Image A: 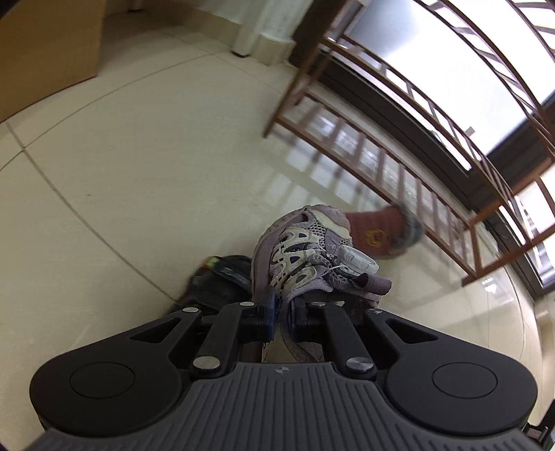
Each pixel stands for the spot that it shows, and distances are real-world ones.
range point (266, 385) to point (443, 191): 102.2cm
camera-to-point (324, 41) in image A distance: 35.5cm
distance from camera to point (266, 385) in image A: 5.3cm
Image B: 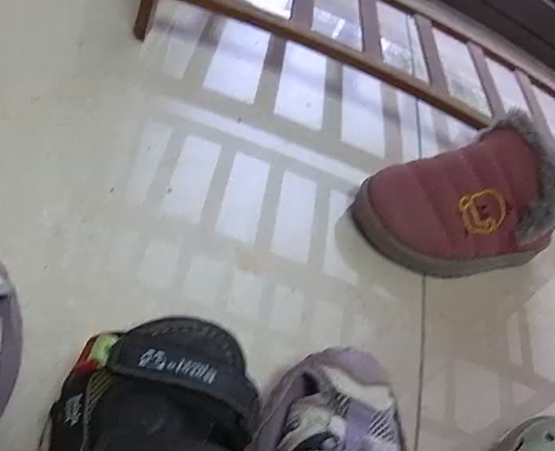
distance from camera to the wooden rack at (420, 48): 61.4cm
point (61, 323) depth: 28.7cm
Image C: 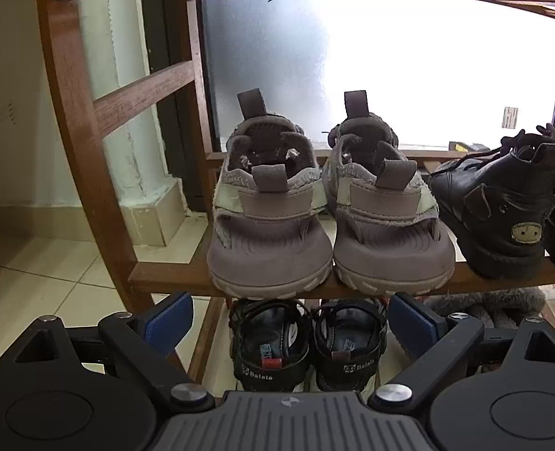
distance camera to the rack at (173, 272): 23.4cm
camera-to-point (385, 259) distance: 19.0cm
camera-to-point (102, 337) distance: 8.7cm
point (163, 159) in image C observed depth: 70.3cm
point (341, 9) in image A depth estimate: 29.8cm
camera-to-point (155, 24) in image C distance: 55.0cm
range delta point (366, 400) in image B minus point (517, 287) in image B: -18.9cm
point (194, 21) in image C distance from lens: 32.7cm
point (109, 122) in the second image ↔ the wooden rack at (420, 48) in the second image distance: 36.3cm
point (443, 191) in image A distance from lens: 85.7cm
